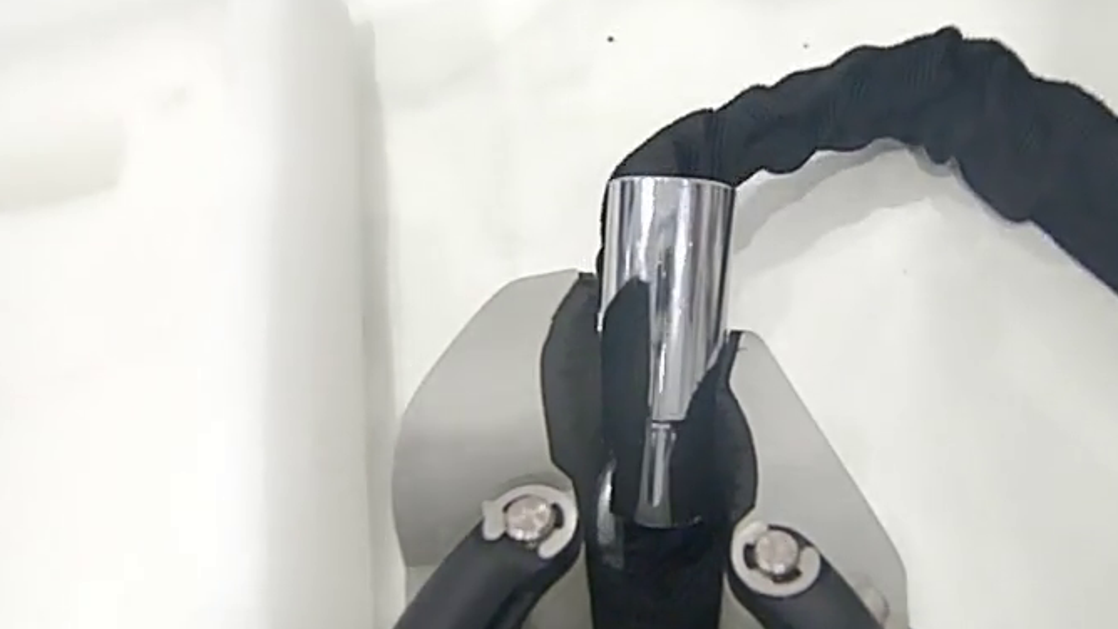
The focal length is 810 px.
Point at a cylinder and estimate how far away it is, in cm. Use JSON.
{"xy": [665, 226], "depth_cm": 12.1}
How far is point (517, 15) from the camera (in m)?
0.244
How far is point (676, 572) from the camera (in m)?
0.110
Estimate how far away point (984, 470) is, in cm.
17.0
